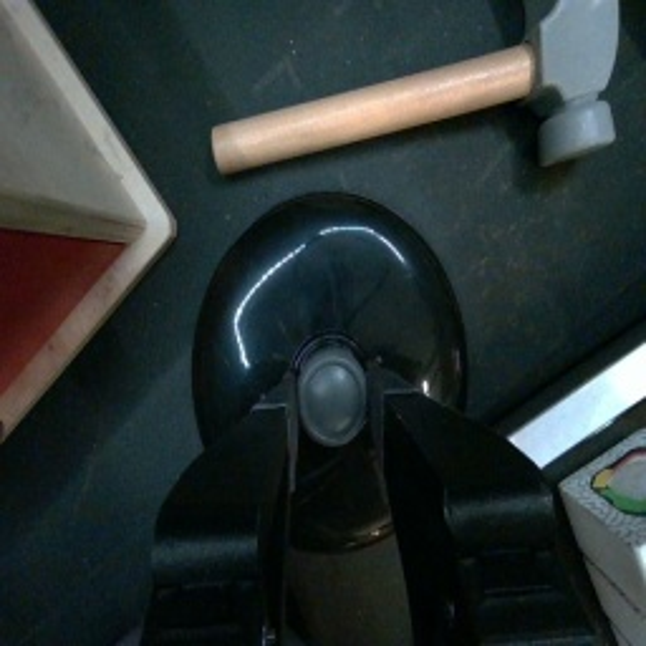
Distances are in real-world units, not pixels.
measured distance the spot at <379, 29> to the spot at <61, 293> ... 15 centimeters
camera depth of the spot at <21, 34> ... 16 centimeters
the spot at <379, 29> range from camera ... 17 centimeters
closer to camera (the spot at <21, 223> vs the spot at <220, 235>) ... the spot at <21, 223>
